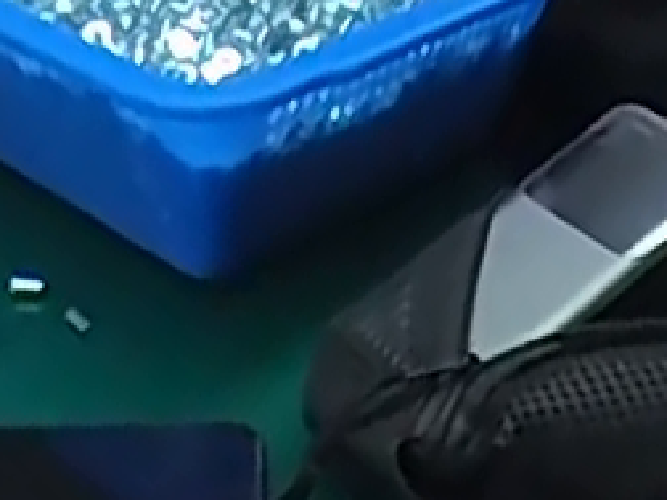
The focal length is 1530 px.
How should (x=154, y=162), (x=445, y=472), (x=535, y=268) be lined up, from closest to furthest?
(x=445, y=472), (x=535, y=268), (x=154, y=162)

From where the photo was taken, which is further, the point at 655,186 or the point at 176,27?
the point at 176,27

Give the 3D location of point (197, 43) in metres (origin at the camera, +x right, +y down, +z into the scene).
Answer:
(-0.048, -0.073, 0.543)

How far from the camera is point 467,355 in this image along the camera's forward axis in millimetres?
418

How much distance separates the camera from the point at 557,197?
18.51 inches

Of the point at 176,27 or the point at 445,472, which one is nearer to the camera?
the point at 445,472

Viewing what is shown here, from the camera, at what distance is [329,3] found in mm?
574

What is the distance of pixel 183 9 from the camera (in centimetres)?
56.7

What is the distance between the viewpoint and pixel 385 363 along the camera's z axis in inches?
17.34

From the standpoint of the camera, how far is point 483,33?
1.850ft

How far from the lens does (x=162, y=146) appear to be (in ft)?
1.62

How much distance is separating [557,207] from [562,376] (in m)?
0.07

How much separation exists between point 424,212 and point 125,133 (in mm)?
206

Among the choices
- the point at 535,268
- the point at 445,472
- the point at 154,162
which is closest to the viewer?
the point at 445,472

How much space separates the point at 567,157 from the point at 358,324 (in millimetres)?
88

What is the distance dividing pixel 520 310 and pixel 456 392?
0.04 meters

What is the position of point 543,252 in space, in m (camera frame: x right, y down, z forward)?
(0.062, 0.001, 0.453)

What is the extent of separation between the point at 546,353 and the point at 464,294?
0.03 m

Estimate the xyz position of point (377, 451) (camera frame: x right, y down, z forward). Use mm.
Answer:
(12, 53, 404)

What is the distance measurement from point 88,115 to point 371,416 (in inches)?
6.41

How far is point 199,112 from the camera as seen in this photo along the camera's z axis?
18.86 inches

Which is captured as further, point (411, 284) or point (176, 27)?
point (176, 27)

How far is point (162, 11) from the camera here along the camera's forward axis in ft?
1.85
